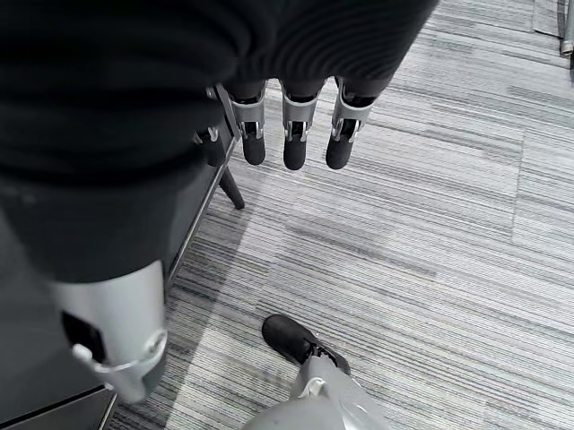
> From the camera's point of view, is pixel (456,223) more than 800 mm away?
no
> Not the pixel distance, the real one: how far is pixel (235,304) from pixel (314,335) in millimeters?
169
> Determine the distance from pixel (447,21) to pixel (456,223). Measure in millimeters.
580
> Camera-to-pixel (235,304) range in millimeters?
580
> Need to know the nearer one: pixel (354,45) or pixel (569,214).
pixel (354,45)
